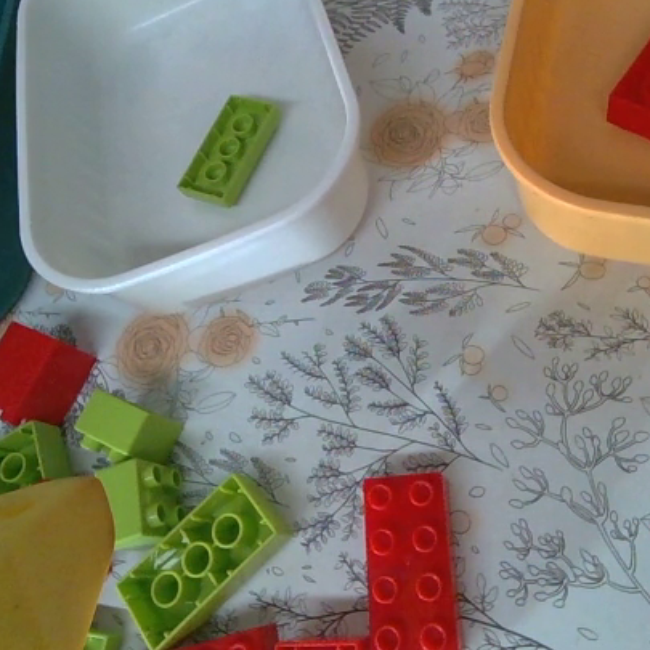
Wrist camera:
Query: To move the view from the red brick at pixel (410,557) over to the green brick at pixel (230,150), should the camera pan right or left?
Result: Left
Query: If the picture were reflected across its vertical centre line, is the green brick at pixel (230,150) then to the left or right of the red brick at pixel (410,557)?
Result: Right
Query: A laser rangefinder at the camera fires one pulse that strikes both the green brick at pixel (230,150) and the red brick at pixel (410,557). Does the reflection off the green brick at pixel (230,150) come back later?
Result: Yes
